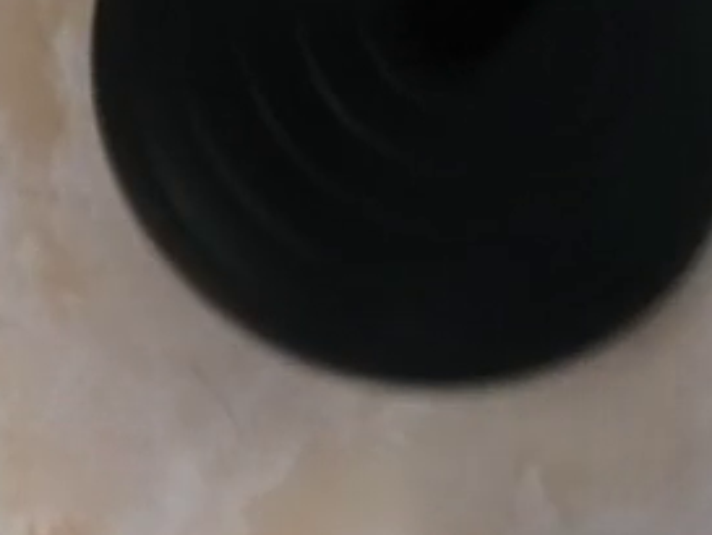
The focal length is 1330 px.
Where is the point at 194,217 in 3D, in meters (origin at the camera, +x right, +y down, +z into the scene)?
(-0.028, -0.009, 0.233)

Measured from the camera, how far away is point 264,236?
229 mm

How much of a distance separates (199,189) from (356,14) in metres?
0.041

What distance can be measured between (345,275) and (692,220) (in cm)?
6.3

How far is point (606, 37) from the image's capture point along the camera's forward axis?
0.774 ft

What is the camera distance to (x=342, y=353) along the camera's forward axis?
0.233 metres

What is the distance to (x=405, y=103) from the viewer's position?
0.231 m

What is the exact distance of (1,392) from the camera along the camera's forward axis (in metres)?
0.238

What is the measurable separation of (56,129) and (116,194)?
1.7 cm

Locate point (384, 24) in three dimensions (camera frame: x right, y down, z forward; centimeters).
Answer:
(0.5, -4.2, 23.3)

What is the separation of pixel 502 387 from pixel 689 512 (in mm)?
40

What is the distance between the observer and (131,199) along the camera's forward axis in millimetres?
241

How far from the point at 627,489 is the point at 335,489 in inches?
2.04

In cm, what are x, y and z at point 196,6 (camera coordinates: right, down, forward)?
(-2.8, -4.6, 23.4)

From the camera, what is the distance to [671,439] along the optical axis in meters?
0.235

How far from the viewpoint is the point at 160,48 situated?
0.235 metres

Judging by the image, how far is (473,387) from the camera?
0.235m
